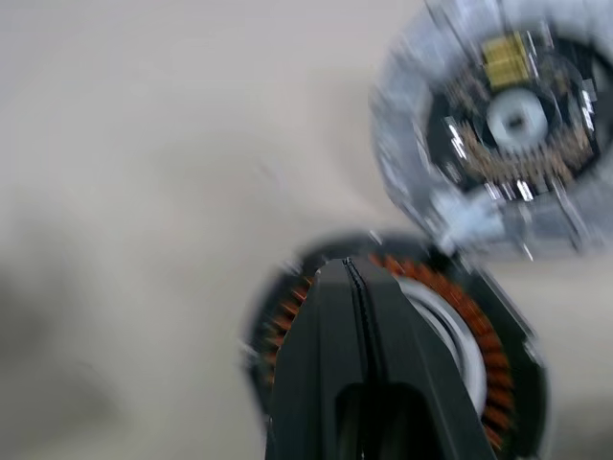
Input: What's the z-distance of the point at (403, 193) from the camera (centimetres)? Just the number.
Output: 14.1
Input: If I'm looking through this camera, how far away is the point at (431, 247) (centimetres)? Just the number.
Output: 14.2
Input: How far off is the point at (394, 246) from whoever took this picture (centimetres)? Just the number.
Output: 14.5
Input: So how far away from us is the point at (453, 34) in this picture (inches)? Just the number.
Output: 4.5
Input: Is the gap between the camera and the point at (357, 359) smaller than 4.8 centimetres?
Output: no
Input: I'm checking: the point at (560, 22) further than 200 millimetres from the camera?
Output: no
